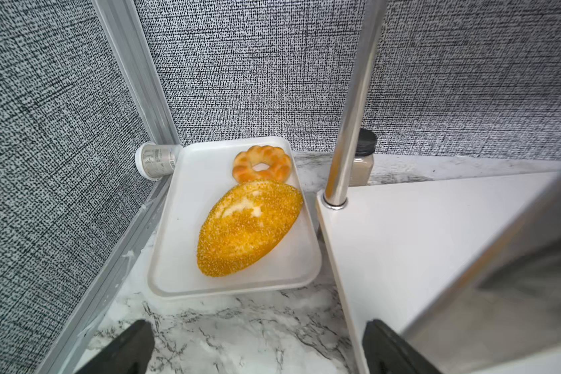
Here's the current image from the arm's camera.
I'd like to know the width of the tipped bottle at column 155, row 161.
75 millimeters
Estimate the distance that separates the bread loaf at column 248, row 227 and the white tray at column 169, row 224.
139 millimeters
